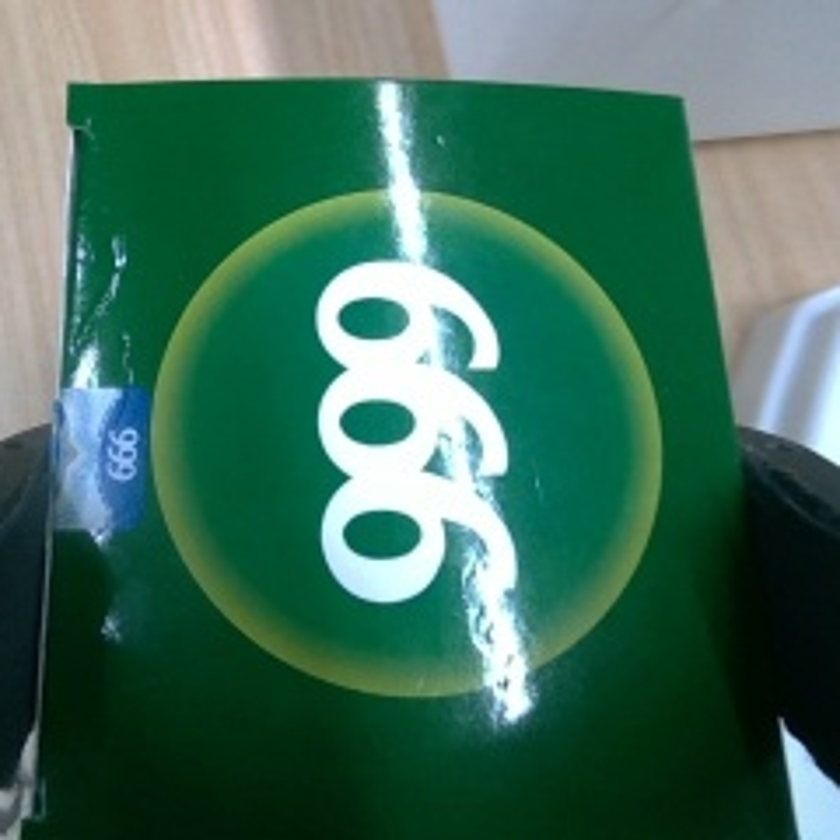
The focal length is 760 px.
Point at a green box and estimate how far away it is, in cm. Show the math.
Pixel: (404, 628)
Endpoints: (57, 460), (736, 460)
Span in pixels = 736 - 57 = 679 px
True span: about 7.5 cm
Depth = focal length * true span / span in pixels = 760 * 7.5 / 679 = 8.4 cm
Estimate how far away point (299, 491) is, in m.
0.08
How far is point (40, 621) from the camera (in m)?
0.08
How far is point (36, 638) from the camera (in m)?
0.08
